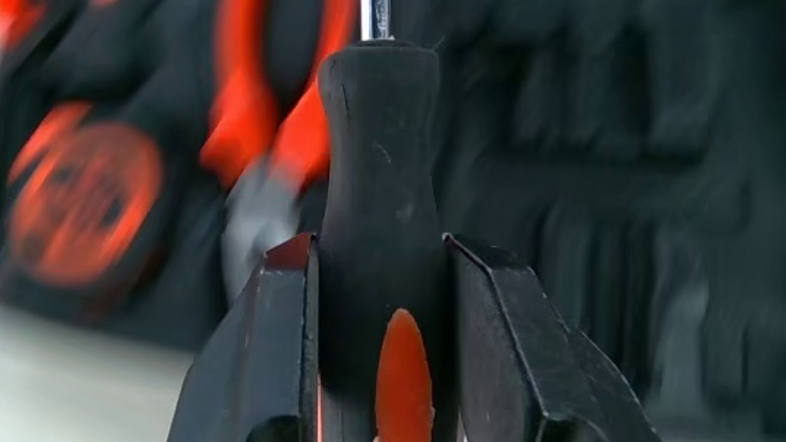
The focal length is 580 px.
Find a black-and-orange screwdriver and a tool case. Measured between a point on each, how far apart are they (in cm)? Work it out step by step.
Black-and-orange screwdriver: at (387, 419), depth ≈ 8.6 cm
Tool case: at (608, 13), depth ≈ 17.7 cm
Gap across the image ≈ 12.2 cm
Depth gap = 17.7 - 8.6 = 9.1 cm
Total distance = √(gap across the image² + depth gap²) = √(12.2² + 9.1²) = 15.2 cm
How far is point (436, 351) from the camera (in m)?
0.089
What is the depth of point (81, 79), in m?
0.193
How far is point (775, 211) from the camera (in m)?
0.160
